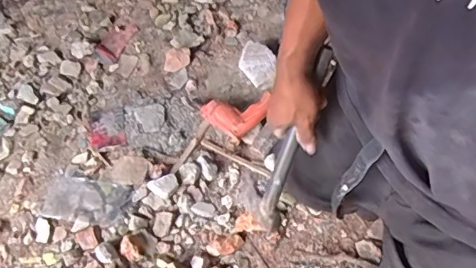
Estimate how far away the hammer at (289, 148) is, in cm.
66.0
